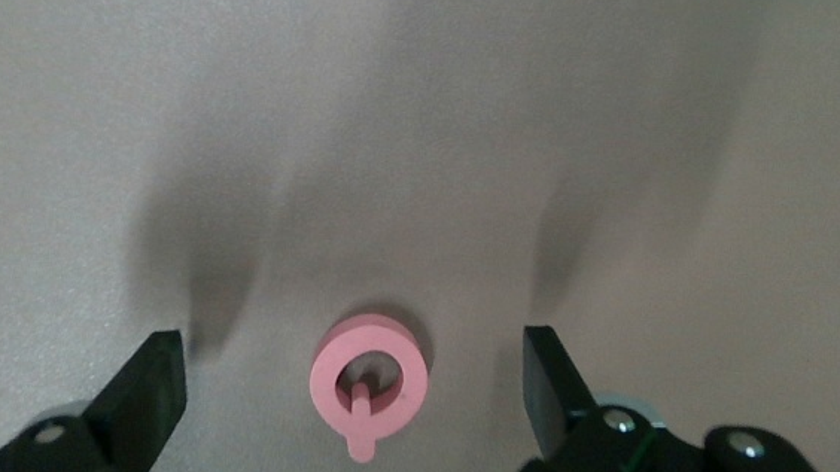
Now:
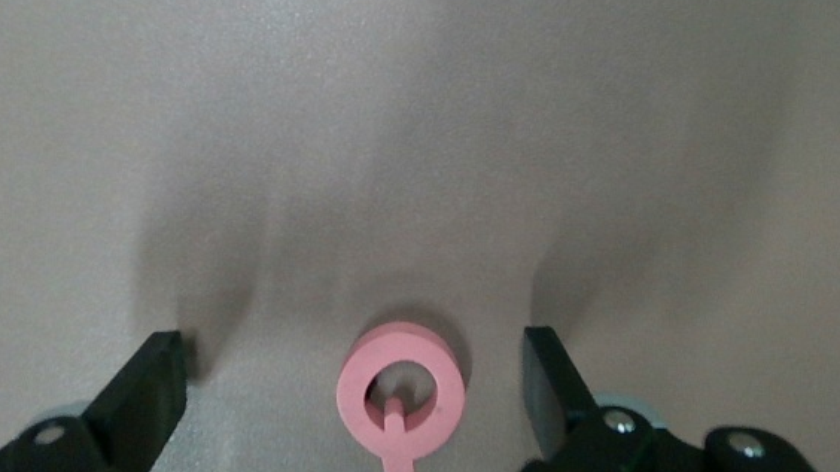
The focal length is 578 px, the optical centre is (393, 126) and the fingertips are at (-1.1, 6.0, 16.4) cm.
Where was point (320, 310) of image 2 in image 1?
[299, 301]
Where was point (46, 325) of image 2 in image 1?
[43, 324]
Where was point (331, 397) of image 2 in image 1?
[306, 383]
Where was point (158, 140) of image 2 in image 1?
[155, 128]
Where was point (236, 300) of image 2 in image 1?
[226, 295]
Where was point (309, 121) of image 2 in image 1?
[300, 107]
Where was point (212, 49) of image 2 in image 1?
[208, 37]
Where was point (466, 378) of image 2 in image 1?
[430, 365]
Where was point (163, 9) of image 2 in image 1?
out of view
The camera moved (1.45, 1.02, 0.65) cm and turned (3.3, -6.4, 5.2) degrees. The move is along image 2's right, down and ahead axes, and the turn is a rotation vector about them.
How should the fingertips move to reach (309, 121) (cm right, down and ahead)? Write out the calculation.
In image 1: (300, 107)
Lens distortion: small
With the camera's turn undone = (300, 107) rotated by (-3.3, 6.4, -5.2) degrees = (365, 146)
Shift in x = 365 - 309 = 56 px
Pixels from centre = 365 - 393 = -28 px
Depth = (focal length × move right - pixels from centre × move ahead) / shift = (578 × 1.45 - (-28) × 0.65) / 56 = (838.1 - (-18.2)) / 56 = 856.3 / 56 = 15.3 cm
Right of the camera = (x - centre x) × depth / focal length = (309 - 393) × 15.3 / 578 = -2.2 cm
Down from the camera = (y - centre y) × depth / focal length = (121 - 126) × 15.3 / 578 = -0.1 cm
From the fingertips = (right, down, depth) - fingertips = (-2.2, -0.1, 15.3) - (-1.1, 6.0, 16.4) = (-1.1, -6.1, -1.1) cm
Is that point where the fingertips would close? no
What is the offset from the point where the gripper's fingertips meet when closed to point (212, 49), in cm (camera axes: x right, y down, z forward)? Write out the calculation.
In image 1: (208, 37)
Lens distortion: small
With the camera's turn undone = (208, 37) rotated by (-3.3, 6.4, -5.2) degrees = (272, 87)
Shift in x = 272 - 212 = 60 px
Pixels from centre = 272 - 393 = -121 px
Depth = (focal length × move right - pixels from centre × move ahead) / shift = (578 × 1.45 - (-121) × 0.65) / 60 = (838.1 - (-78.65)) / 60 = 916.75 / 60 = 15.3 cm
Right of the camera = (x - centre x) × depth / focal length = (212 - 393) × 15.3 / 578 = -4.8 cm
Down from the camera = (y - centre y) × depth / focal length = (49 - 126) × 15.3 / 578 = -2.0 cm
From the fingertips = (right, down, depth) - fingertips = (-4.8, -2.0, 15.3) - (-1.1, 6.0, 16.4) = (-3.7, -8.0, -1.1) cm
Is that point where the fingertips would close? no
